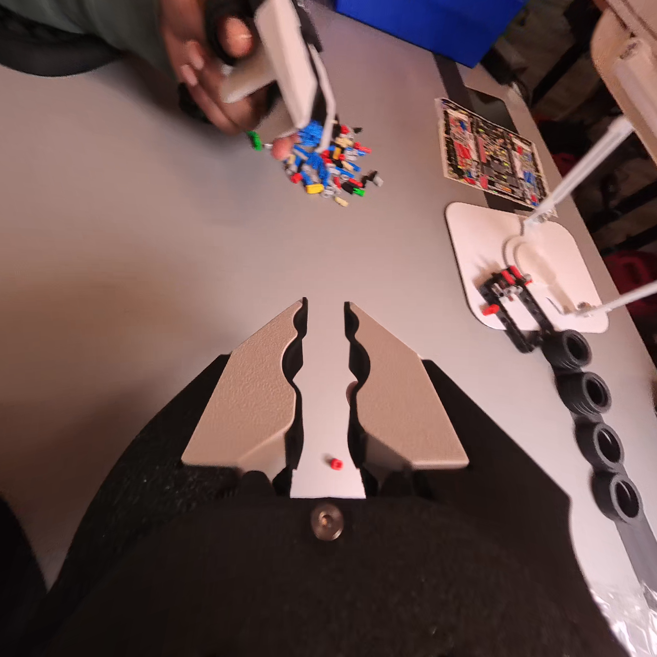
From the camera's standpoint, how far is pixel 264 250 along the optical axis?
9.59 inches

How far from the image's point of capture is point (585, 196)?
66.04 inches

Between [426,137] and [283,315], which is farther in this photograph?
[426,137]

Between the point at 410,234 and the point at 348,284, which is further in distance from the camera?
the point at 410,234

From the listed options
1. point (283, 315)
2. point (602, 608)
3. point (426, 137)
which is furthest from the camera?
point (426, 137)

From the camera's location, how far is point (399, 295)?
0.274m

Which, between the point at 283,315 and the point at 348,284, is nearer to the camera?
the point at 283,315

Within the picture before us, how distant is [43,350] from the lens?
17.1 centimetres

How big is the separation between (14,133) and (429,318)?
37.4 cm

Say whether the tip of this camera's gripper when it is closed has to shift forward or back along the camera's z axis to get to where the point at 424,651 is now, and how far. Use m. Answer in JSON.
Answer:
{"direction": "back", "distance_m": 0.116}

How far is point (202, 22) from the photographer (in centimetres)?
18.4

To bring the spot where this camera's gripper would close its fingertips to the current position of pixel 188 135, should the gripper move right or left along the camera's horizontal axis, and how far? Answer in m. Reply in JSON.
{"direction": "left", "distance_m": 0.132}

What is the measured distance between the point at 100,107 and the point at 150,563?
34.7 centimetres

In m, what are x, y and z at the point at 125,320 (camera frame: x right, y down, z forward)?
(-0.141, -0.006, 0.191)

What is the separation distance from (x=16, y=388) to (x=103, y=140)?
0.672ft

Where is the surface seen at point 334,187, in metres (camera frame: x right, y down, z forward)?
(0.006, -0.148, 0.288)

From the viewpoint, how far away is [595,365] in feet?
1.078

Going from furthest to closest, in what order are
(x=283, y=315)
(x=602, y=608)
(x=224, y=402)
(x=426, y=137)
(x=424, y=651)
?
(x=426, y=137)
(x=602, y=608)
(x=283, y=315)
(x=224, y=402)
(x=424, y=651)

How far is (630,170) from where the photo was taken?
170.3cm

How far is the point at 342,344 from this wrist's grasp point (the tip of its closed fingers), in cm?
8.9

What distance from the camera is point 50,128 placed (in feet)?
0.722

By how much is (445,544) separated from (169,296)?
0.220m

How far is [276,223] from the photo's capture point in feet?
0.843

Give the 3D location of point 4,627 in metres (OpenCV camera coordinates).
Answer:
(-0.144, 0.132, 0.122)

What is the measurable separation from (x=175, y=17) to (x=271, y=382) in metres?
0.269

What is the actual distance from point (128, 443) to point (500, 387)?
1.023ft

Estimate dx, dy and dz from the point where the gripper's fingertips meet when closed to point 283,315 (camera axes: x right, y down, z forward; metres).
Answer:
(-0.019, 0.009, -0.036)
